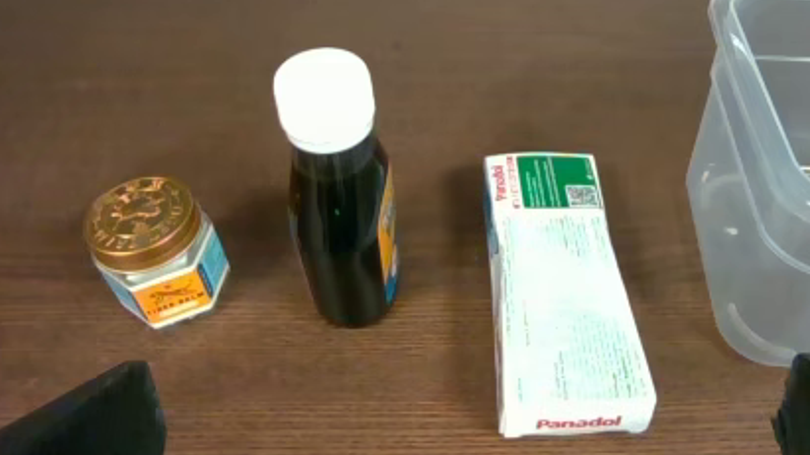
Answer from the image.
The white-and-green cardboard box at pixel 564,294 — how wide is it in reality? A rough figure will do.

roughly 2 inches

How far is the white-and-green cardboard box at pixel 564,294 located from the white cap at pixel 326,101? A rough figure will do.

roughly 4 inches

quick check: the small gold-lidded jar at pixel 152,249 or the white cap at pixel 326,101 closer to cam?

the white cap

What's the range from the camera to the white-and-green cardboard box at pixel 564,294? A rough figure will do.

roughly 9 inches

